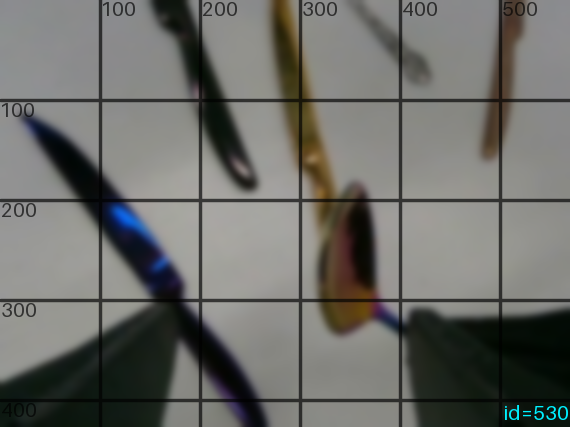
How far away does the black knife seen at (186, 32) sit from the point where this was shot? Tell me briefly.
Somewhere near 328 millimeters.
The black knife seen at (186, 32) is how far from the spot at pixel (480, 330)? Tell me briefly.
Straight line: 232 millimeters.
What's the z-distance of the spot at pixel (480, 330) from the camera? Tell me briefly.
The depth is 177 millimeters.
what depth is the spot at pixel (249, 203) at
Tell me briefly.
Approximately 339 millimeters.
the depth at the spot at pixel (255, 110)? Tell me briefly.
About 346 millimeters from the camera.
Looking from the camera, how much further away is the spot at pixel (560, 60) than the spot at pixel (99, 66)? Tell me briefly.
That's about 150 millimeters.
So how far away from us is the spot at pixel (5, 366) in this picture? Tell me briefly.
Its depth is about 279 millimeters.
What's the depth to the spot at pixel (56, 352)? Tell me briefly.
The spot at pixel (56, 352) sits about 289 millimeters away.
